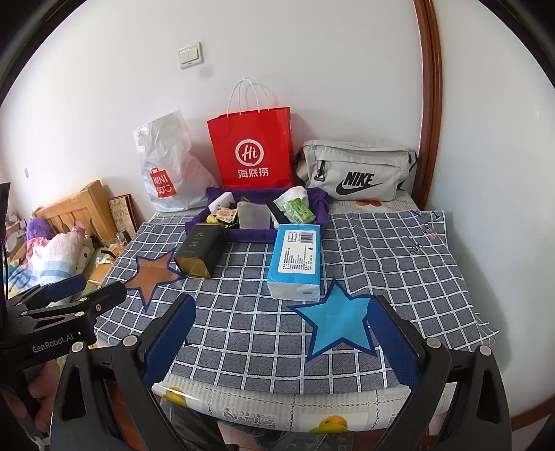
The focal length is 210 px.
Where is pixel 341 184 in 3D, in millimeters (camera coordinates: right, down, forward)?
(178, -155, 604)

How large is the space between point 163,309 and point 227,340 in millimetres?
161

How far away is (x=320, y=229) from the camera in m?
0.490

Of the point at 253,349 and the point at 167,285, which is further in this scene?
the point at 167,285

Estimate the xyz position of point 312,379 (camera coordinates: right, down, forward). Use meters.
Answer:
(0.045, 0.212, 0.263)

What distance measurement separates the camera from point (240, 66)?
52.2 centimetres

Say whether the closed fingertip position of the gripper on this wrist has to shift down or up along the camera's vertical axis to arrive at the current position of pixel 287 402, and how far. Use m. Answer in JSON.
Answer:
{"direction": "down", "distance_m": 0.204}

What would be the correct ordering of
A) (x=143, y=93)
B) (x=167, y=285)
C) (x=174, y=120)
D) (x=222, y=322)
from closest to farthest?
1. (x=222, y=322)
2. (x=167, y=285)
3. (x=174, y=120)
4. (x=143, y=93)

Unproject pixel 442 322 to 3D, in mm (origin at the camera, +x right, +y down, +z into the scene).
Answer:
(296, 159, 287)

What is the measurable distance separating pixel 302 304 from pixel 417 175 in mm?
691

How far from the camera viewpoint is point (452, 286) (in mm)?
340

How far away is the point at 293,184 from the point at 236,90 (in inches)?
15.04

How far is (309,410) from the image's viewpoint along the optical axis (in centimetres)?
22.9

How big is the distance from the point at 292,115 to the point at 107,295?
696 mm

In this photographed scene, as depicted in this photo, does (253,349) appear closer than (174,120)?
Yes

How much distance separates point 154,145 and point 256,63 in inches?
16.05

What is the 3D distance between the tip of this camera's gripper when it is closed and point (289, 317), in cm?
24.8

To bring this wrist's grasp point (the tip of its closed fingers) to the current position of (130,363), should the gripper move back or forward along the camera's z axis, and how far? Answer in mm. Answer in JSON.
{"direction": "back", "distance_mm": 77}

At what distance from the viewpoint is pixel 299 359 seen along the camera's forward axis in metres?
0.294

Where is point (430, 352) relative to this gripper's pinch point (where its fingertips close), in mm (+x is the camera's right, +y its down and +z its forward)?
(54, 6, -73)

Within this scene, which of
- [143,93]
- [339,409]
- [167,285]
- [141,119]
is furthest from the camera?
[141,119]

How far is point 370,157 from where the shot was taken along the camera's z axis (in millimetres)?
569

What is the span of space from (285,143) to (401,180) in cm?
38.5

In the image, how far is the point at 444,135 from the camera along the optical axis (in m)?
0.505

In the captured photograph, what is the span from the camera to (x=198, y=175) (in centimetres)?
62.2

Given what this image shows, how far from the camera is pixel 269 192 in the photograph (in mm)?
656

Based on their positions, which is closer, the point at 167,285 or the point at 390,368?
the point at 390,368
